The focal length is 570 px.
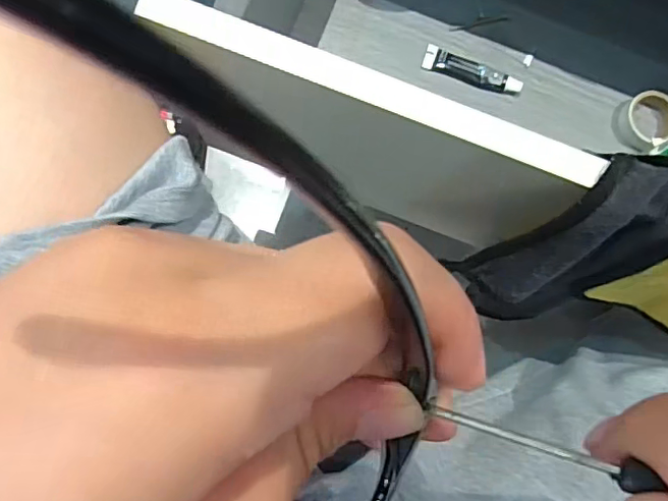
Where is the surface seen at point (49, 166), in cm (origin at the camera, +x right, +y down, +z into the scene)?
(-11.7, -3.4, 23.6)

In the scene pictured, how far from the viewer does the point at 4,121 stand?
0.756 ft

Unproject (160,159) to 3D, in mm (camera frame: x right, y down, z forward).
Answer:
(-86, -45, 284)

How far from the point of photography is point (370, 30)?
49.2 centimetres

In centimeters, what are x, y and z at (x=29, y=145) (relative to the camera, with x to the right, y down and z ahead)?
(-12.4, -4.3, 23.3)

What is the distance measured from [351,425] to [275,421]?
0.032 m

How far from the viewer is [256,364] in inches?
2.86

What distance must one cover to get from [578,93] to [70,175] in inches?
16.72

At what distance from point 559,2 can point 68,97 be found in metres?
0.450

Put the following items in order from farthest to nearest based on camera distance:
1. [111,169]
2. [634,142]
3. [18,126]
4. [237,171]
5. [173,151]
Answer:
[237,171] → [634,142] → [173,151] → [111,169] → [18,126]

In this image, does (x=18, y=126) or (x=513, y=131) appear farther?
(x=513, y=131)

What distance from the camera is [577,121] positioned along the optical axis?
19.27 inches

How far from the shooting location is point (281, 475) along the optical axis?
97mm

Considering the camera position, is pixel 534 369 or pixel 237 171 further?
pixel 237 171

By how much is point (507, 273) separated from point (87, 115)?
275 mm

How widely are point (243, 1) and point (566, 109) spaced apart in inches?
11.78

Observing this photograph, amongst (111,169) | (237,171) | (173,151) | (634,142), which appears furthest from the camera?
(237,171)

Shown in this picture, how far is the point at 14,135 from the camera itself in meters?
0.231

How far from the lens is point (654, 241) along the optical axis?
30.3 cm

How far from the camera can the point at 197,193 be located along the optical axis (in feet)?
1.008

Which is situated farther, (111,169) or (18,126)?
(111,169)

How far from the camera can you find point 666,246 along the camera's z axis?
301 mm

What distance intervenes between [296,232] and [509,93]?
1.171ft
